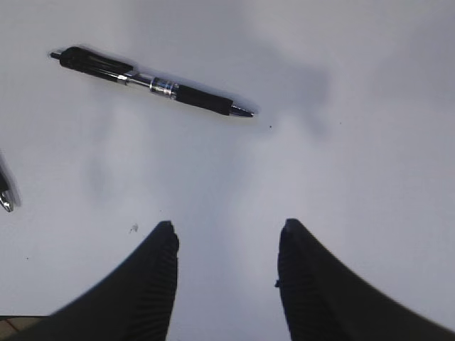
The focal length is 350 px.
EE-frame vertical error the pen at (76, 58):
Up by 1.4 in.
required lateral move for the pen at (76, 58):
Left.
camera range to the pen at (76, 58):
9.6 in.
